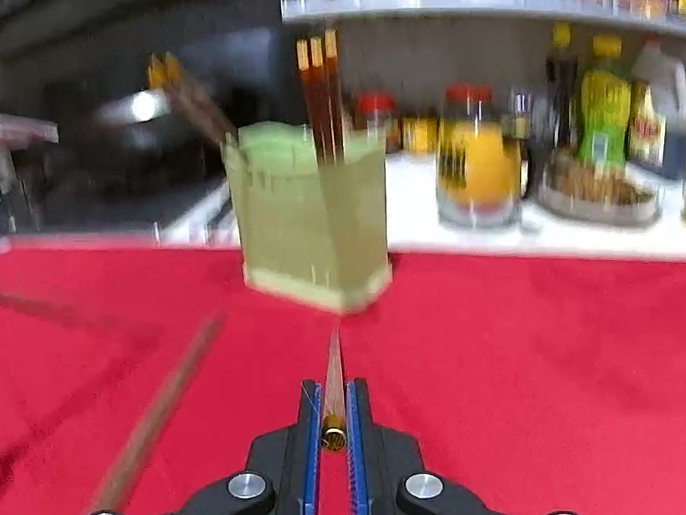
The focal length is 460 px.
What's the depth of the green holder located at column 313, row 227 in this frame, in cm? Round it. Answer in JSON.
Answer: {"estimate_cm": 38}
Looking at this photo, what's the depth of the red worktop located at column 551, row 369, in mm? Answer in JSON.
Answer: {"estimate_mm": 304}
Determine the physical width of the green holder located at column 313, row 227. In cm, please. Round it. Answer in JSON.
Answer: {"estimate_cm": 14}
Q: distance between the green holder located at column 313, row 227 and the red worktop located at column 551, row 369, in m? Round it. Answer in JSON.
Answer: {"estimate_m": 0.22}
